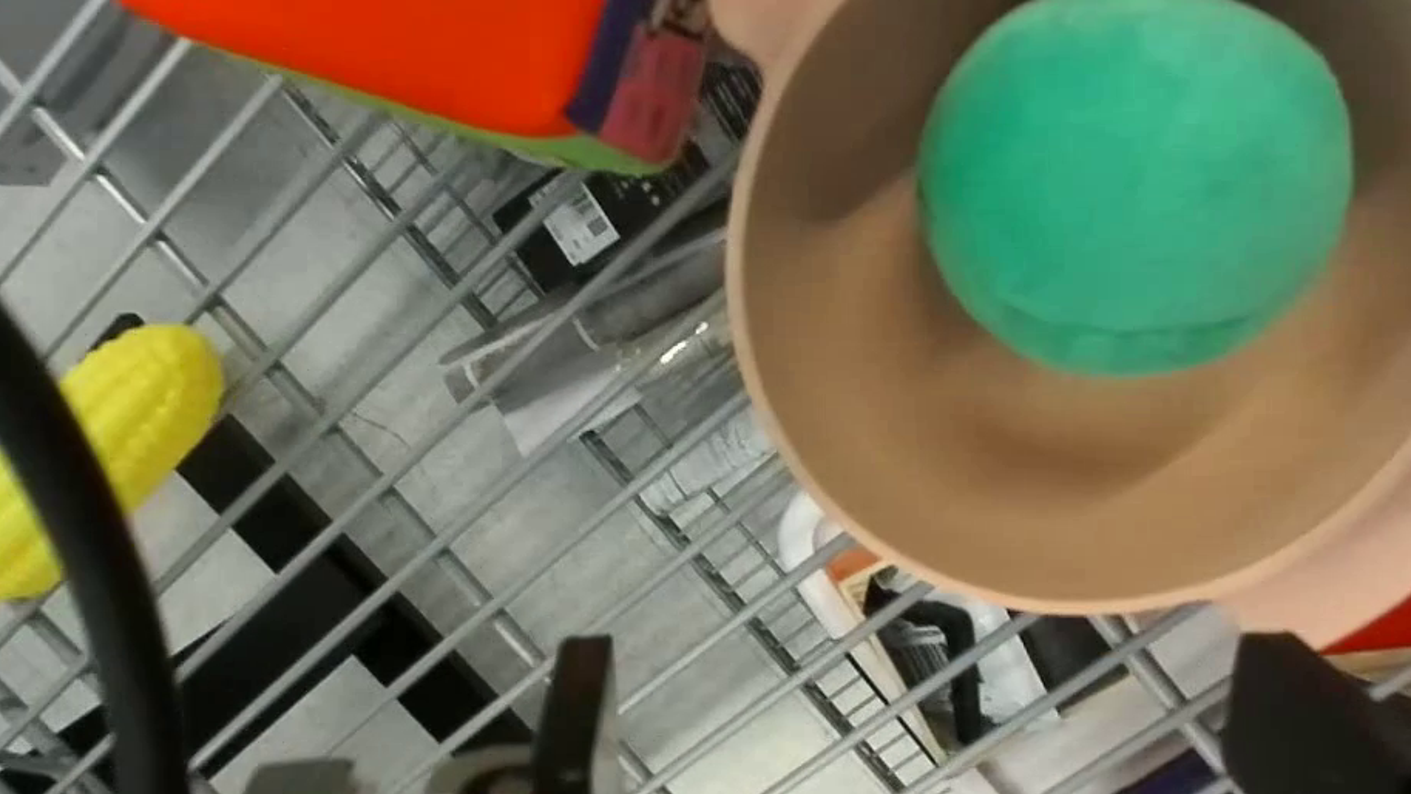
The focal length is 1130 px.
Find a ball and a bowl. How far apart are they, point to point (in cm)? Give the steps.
Ball: at (1135, 187), depth ≈ 16.8 cm
Bowl: at (1050, 519), depth ≈ 22.8 cm
Difference across the image ≈ 4.7 cm
Depth difference = 22.8 - 16.8 = 6.0 cm
Distance = sqrt(difference across the image^2 + depth difference^2) = sqrt(4.7^2 + 6.0^2) = 7.6 cm
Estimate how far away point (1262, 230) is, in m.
0.167
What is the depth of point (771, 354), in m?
0.206
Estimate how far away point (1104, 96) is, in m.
0.167
